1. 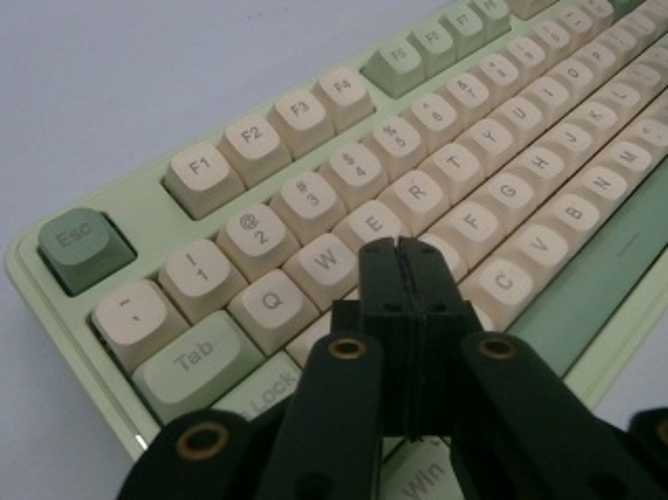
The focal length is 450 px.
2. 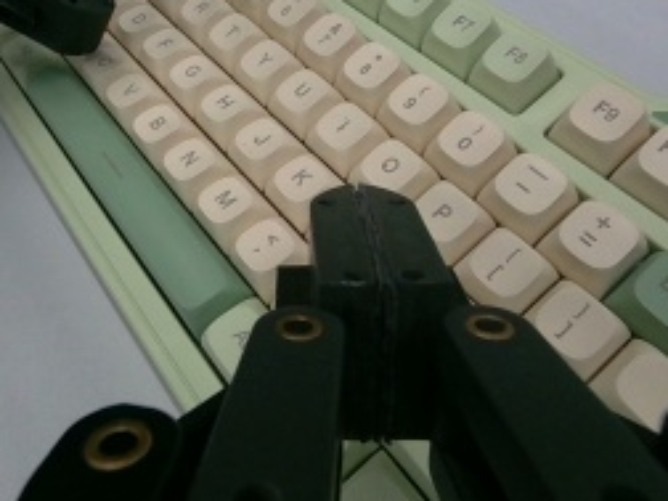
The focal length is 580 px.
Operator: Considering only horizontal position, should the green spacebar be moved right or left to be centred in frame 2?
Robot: Right.
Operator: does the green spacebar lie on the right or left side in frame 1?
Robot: Right.
